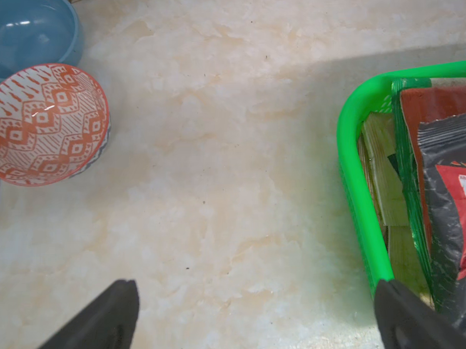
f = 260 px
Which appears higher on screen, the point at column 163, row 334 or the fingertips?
the fingertips
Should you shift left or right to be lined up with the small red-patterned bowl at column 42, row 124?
left
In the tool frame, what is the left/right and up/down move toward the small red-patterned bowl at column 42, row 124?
22.0 cm to the left, 2.3 cm down
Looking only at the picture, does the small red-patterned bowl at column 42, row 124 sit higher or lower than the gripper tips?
higher
